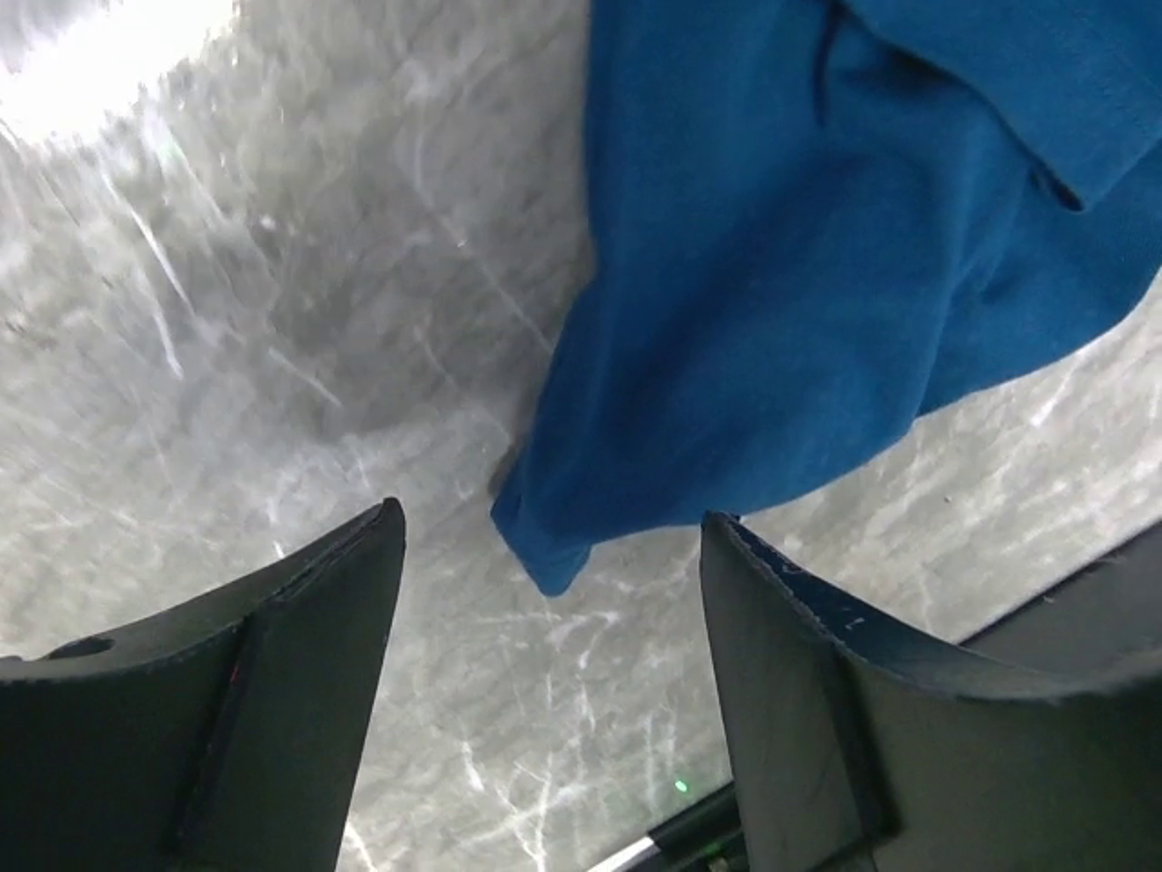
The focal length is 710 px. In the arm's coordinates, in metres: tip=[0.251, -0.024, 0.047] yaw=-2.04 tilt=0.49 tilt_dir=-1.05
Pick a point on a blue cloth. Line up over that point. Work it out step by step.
Blue cloth: pixel (868, 209)
Going straight down, the gripper lands at: (530, 481)
Gap right in the image ≈ 0.076 m
Gap up in the image ≈ 0.059 m
Image right, in the arm's axes = (cos(yaw), sin(yaw)) = (cos(-2.04), sin(-2.04)) = (-0.452, -0.892)
Image up, in the arm's axes = (-sin(yaw), cos(yaw)) = (0.892, -0.452)
Move = gap right × image right + gap up × image up = 0.076 × (-0.452, -0.892) + 0.059 × (0.892, -0.452) = (0.018, -0.094) m
New position = tip + move = (0.251, -0.024) + (0.018, -0.094) = (0.269, -0.118) m
Length of the move = √(0.018² + (-0.094)²) = 0.096 m
Lined up to begin with (within 0.02 m)? 0.096 ≥ 0.02, so no
